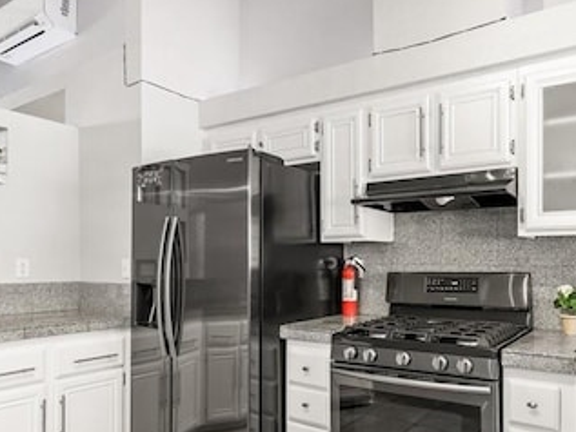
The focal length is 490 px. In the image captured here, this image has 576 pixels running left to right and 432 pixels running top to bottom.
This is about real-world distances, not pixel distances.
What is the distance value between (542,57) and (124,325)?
8.59ft

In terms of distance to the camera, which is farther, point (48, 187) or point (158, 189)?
point (48, 187)

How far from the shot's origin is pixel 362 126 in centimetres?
265

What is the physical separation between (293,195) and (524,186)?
1.18 m

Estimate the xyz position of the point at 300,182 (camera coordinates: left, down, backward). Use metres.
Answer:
(-0.09, -0.18, -2.77)

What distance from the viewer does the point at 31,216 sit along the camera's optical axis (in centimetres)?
342

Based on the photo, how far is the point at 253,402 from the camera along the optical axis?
239 cm

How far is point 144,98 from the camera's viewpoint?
10.4 feet

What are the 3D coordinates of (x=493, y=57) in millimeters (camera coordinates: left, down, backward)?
(-953, -724, -2222)

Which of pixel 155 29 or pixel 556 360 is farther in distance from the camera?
pixel 155 29

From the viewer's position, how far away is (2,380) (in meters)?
2.52

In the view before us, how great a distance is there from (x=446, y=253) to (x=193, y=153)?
1812mm

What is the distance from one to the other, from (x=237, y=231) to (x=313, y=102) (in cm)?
93

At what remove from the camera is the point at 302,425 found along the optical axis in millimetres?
2396

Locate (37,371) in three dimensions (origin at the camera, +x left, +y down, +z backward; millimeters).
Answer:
(1242, 799, -2634)

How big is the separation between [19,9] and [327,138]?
9.09 feet

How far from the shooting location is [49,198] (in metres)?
3.52

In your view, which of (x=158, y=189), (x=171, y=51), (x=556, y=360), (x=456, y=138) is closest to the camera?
(x=556, y=360)

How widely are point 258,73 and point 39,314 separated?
2.17 meters

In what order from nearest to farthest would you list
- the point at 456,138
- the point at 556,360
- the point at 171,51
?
the point at 556,360 → the point at 456,138 → the point at 171,51

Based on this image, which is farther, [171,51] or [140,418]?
[171,51]

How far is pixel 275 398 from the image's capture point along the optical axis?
247 centimetres

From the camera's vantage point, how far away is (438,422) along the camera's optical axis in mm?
1863
